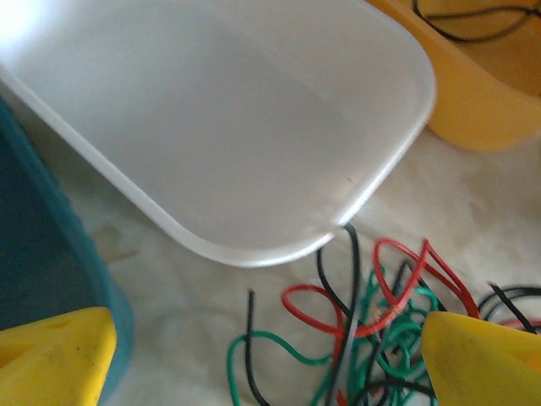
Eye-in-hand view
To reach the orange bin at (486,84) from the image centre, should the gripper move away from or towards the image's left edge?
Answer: away from
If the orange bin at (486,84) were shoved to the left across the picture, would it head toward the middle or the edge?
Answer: the middle
